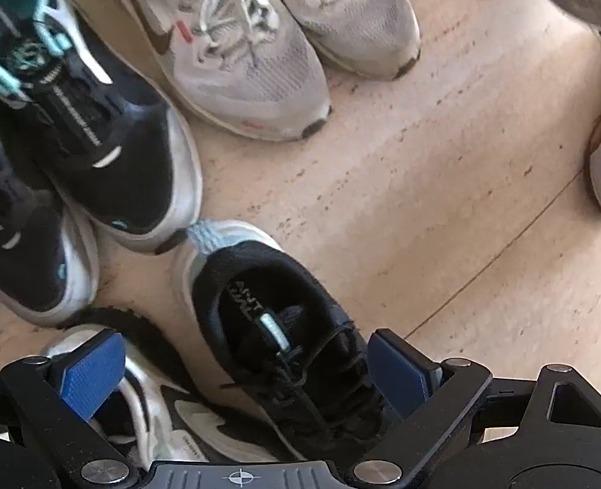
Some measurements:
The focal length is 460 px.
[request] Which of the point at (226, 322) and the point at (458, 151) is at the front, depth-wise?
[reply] The point at (226, 322).
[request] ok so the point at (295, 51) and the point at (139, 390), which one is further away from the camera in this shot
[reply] The point at (295, 51).
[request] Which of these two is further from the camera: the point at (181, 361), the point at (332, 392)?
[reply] The point at (181, 361).
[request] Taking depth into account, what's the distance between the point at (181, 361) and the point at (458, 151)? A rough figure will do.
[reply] 11 inches.
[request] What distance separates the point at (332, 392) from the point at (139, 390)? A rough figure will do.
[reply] 4 inches.
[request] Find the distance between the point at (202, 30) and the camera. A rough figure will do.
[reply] 11 inches.
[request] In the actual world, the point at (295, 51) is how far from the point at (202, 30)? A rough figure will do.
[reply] 3 inches.
